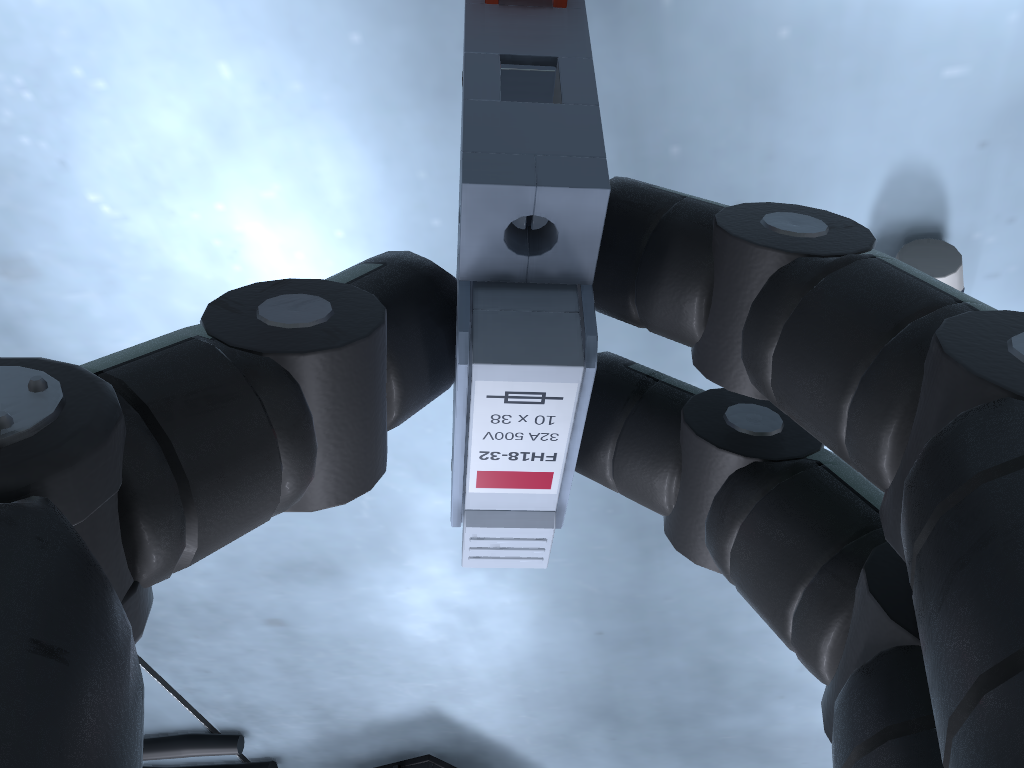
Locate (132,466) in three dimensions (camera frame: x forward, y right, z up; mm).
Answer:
(98, -40, -9)

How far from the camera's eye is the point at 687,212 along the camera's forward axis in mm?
130

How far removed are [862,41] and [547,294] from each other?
12.3cm

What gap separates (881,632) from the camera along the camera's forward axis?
0.10 meters

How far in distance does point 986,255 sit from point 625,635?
235 mm

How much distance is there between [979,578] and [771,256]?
0.06m

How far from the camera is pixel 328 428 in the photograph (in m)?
0.12

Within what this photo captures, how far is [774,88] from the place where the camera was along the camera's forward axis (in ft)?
0.69

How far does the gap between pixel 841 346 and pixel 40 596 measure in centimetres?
8.3

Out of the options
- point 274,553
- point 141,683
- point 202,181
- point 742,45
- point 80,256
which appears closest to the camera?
point 141,683

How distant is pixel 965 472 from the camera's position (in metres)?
0.08

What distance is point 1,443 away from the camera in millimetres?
88

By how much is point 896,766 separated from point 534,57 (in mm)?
97

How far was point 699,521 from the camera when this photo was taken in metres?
0.14

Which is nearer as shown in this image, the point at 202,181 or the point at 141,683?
the point at 141,683

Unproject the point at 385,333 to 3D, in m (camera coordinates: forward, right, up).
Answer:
(0.125, -0.017, 0.007)

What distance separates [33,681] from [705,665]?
40.2 centimetres

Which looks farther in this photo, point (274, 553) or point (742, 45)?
point (274, 553)

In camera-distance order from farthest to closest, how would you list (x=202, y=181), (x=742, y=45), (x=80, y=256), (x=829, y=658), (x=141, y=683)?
(x=80, y=256) → (x=202, y=181) → (x=742, y=45) → (x=829, y=658) → (x=141, y=683)

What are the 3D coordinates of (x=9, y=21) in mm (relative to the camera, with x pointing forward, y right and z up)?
(206, -111, 80)

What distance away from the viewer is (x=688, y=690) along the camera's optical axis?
1.493 ft

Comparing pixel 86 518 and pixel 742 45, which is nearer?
pixel 86 518

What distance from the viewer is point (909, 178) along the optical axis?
228 millimetres
